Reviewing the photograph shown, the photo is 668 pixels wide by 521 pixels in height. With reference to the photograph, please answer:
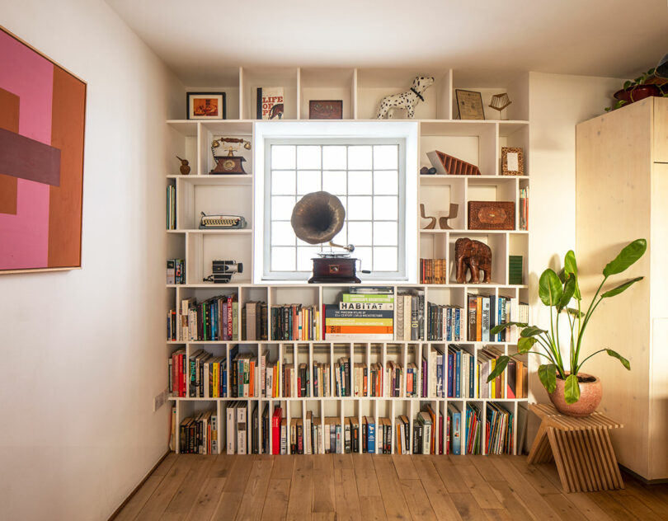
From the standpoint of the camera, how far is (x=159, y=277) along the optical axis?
8.71ft

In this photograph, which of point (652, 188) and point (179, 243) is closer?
point (652, 188)

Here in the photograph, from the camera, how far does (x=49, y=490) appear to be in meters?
1.61

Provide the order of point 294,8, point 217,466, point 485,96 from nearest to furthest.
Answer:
point 294,8
point 217,466
point 485,96

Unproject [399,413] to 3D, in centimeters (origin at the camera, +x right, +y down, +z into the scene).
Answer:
(52, 120, 310)

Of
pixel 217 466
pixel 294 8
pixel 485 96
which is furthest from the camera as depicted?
pixel 485 96

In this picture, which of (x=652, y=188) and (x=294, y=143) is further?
(x=294, y=143)

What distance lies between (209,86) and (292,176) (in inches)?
36.6

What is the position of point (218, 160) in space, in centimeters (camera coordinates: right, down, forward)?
(-84, -73, 285)

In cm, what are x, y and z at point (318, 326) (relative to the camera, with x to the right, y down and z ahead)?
(-11, 46, 278)

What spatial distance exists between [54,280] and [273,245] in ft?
5.63

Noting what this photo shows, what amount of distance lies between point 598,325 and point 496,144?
142 cm

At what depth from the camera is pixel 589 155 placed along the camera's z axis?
275cm

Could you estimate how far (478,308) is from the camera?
9.07 feet

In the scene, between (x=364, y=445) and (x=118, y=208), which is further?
(x=364, y=445)

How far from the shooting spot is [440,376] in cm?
279

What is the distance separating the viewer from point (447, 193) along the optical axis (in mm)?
3051

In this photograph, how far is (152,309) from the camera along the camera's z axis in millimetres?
2547

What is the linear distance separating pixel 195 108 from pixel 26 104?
151 centimetres

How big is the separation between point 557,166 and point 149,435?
3.33m

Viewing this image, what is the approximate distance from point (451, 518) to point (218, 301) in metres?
1.93

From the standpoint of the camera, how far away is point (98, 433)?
1.95 m

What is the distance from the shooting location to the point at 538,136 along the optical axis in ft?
9.27
